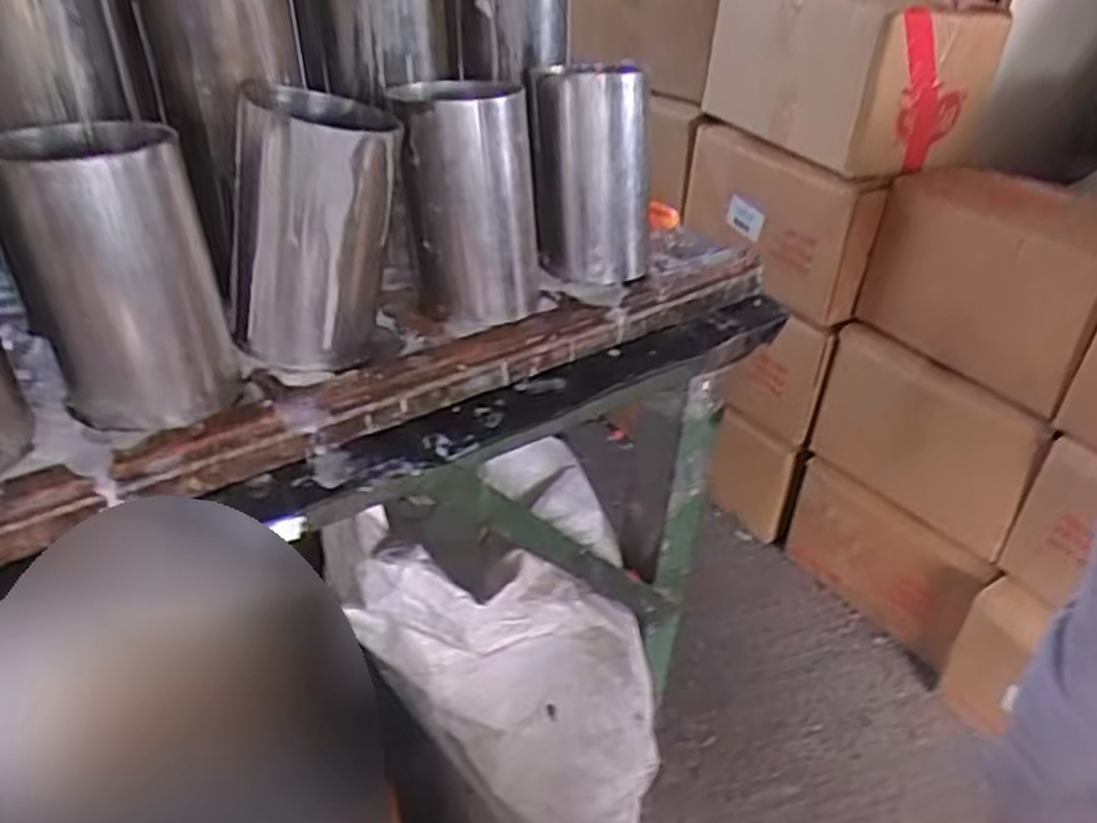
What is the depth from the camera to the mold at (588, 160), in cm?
54.5
